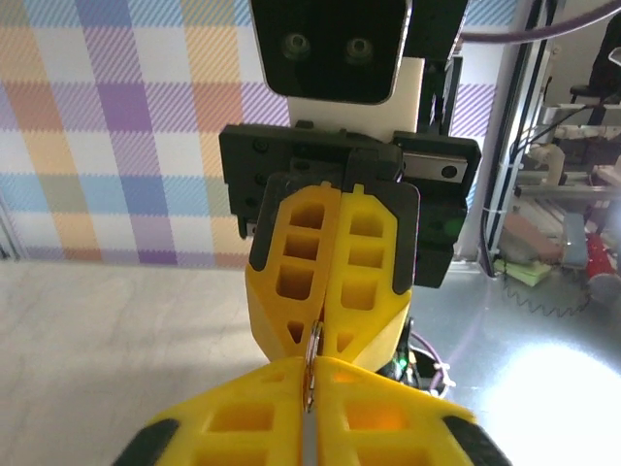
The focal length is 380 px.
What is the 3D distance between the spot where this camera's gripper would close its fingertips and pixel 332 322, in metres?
0.019

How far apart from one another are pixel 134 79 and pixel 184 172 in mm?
185

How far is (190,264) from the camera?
0.857 metres

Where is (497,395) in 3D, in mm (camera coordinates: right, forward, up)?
(254, 498, -213)

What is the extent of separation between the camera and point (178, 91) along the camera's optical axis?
2.228 ft

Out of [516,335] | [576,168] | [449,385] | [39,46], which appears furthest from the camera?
[576,168]

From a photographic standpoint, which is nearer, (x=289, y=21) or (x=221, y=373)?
(x=289, y=21)

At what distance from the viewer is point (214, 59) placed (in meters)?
0.648

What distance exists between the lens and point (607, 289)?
65.4cm

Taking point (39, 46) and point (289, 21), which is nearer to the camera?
point (289, 21)

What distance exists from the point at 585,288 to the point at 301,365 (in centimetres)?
78.4

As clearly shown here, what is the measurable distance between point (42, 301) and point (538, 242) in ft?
3.139

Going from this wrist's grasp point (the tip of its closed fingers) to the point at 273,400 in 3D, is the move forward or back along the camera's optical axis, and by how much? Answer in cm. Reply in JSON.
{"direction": "back", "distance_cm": 2.2}

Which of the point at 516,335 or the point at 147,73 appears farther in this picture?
the point at 147,73

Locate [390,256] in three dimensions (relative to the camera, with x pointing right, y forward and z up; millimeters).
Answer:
(26, 116, -7)

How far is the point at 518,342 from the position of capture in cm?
57.9

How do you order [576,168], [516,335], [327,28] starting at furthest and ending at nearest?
[576,168] > [516,335] > [327,28]

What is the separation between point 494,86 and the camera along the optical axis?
24.90 inches

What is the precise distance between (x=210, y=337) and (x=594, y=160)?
3.768ft

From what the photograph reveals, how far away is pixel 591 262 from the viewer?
707mm

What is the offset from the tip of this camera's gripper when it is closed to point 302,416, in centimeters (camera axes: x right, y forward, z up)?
(-0.1, -2.5, 0.2)

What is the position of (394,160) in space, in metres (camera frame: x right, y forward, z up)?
(0.031, 0.134, 0.026)

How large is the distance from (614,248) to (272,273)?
0.977m

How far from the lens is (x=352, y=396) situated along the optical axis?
7.2cm

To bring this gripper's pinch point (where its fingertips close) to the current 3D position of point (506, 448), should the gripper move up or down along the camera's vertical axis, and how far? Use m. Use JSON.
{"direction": "down", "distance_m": 0.213}

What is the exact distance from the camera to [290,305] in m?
0.109
